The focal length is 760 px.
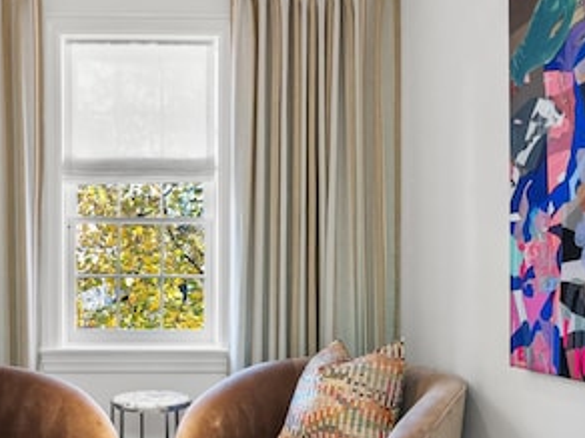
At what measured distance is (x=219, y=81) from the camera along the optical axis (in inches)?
141

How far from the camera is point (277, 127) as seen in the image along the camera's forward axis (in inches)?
138

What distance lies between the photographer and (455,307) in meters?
2.97

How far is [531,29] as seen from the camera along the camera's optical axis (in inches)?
98.0

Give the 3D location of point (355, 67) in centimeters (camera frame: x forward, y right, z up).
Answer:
(358, 26, 67)

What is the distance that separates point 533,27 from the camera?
2477 millimetres

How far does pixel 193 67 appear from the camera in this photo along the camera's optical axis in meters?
3.64

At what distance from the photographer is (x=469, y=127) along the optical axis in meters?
2.90

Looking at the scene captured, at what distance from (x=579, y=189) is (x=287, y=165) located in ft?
5.01

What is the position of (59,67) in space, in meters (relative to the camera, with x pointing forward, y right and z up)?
(3.43, -1.07, 0.70)

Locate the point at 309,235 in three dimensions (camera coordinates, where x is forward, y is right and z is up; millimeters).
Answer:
(3484, 67, -76)

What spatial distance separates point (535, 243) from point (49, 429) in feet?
5.87

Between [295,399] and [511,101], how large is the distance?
1284mm

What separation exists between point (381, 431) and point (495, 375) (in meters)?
0.42

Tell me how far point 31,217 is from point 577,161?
2.17 metres

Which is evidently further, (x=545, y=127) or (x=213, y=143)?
(x=213, y=143)

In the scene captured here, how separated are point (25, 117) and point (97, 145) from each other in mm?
367

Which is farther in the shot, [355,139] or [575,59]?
[355,139]

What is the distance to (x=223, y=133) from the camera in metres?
3.56

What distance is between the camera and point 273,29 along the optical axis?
11.6 feet

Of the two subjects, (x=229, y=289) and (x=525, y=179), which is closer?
(x=525, y=179)
